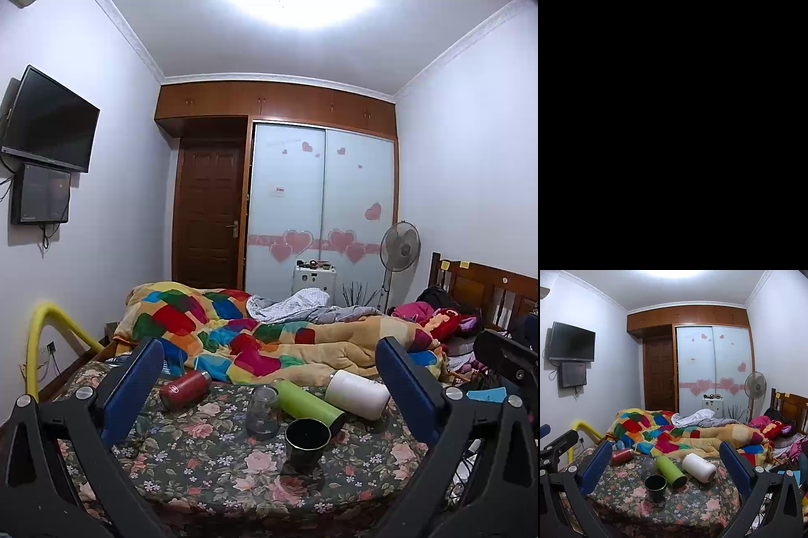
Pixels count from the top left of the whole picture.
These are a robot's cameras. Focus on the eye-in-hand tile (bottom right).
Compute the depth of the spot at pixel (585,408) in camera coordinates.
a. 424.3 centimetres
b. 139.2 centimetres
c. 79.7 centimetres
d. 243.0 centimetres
b

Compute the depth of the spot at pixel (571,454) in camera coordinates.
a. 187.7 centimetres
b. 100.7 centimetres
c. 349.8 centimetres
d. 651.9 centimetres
b

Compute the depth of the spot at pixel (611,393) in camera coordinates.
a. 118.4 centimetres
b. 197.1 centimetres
b

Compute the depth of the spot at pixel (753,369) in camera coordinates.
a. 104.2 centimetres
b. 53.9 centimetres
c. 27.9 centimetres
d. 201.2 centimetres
d

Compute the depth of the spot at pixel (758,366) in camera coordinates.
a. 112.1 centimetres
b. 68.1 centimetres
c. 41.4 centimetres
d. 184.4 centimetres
d

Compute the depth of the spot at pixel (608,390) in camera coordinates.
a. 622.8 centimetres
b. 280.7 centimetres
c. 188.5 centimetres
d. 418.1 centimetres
c

